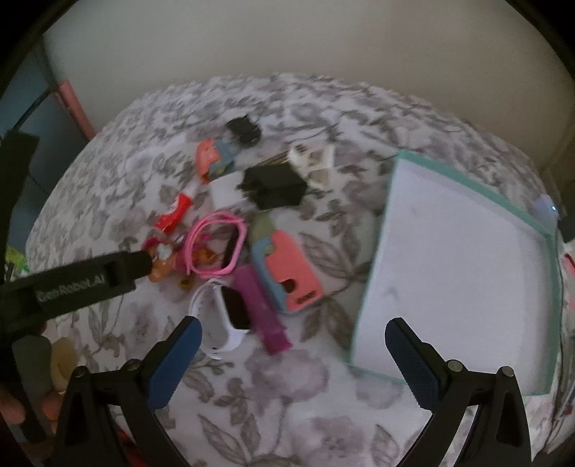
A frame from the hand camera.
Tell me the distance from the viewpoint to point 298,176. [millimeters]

About 209 mm from the camera.

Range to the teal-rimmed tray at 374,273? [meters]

I'd say 0.159 m.

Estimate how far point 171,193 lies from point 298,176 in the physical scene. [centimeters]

Straight line: 17.0 cm.

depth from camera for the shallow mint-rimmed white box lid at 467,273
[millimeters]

The depth is 175 mm.

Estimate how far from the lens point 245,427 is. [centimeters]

Its depth is about 13.8 cm.

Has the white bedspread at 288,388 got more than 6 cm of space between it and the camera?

yes

